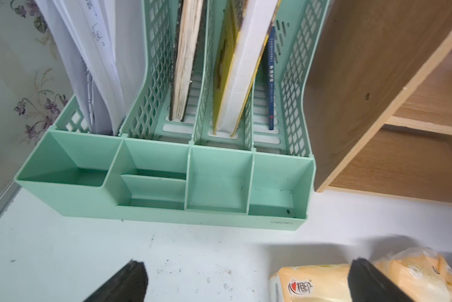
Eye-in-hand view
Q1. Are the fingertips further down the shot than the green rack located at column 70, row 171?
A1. Yes

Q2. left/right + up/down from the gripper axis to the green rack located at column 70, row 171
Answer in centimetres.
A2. 24.2 cm to the left, then 6.9 cm down

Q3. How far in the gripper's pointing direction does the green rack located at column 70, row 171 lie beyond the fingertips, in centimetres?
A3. Approximately 18.4 cm

